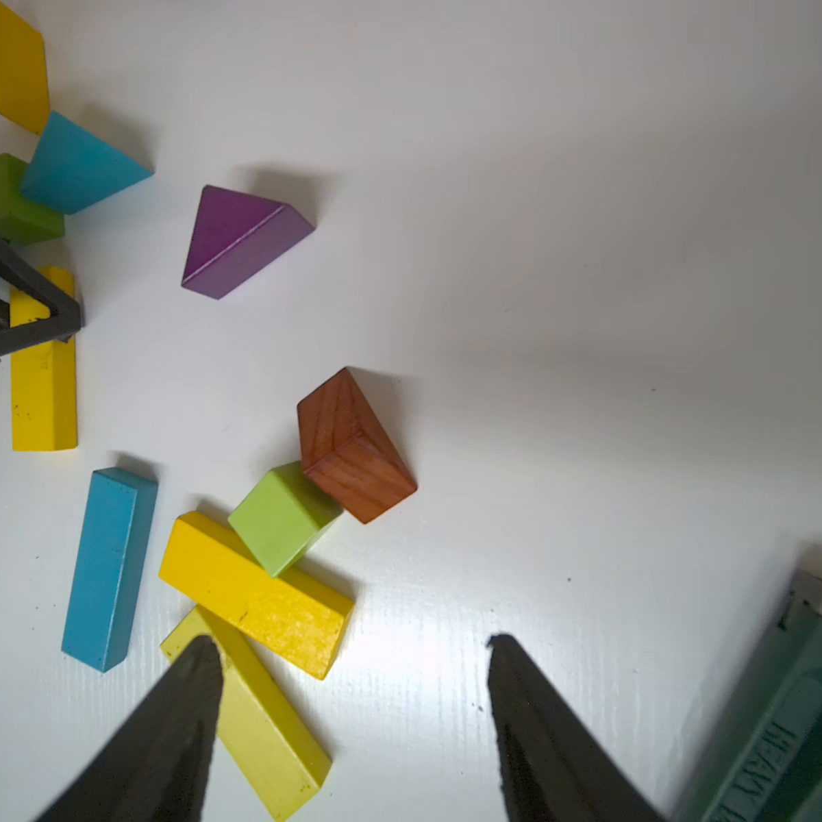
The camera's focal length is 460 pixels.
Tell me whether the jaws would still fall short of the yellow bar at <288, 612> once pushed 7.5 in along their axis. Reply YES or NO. NO
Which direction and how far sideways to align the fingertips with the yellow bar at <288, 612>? 1.0 in to the left
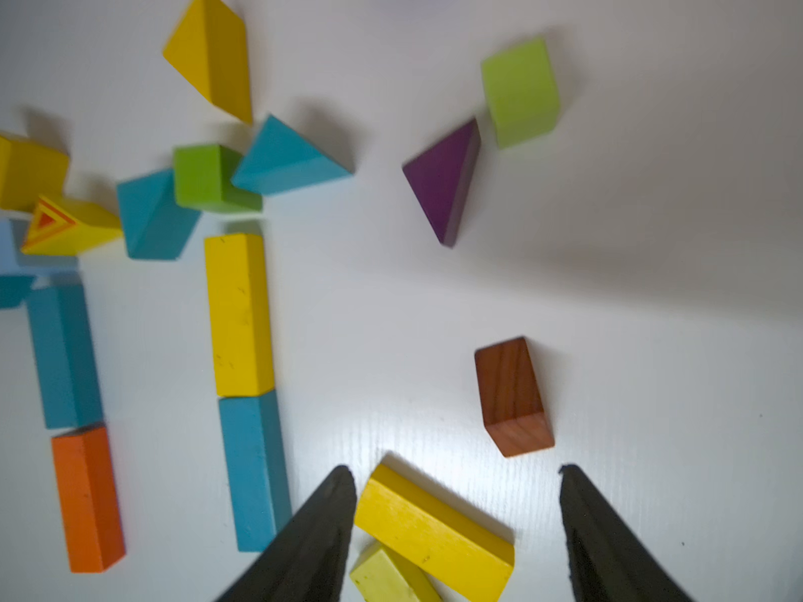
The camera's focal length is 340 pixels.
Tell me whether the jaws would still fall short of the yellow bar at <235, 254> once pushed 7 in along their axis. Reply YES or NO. NO
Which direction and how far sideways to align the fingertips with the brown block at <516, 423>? 1.2 in to the right
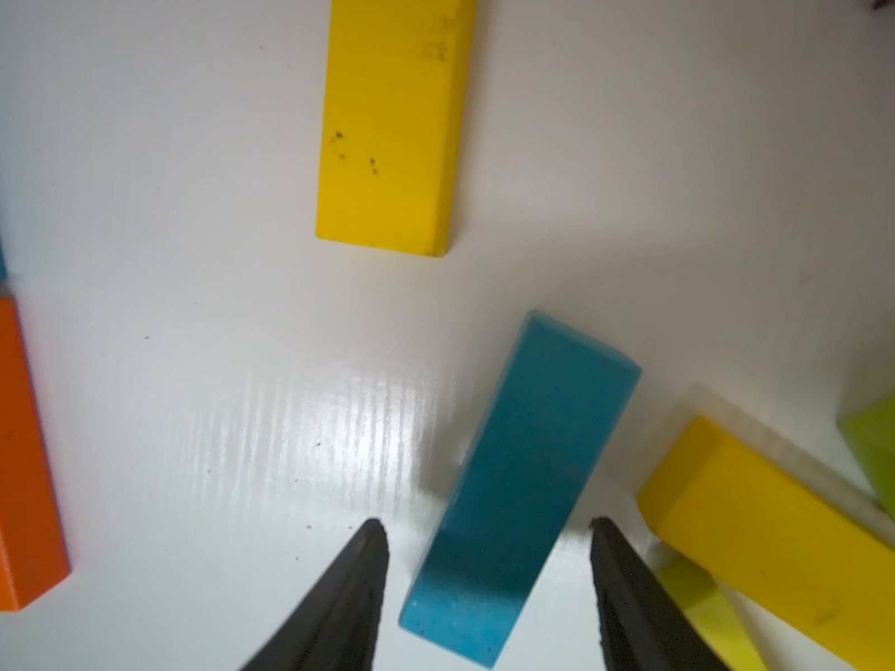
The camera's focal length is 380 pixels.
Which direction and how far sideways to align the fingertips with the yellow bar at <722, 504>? 2.4 in to the right
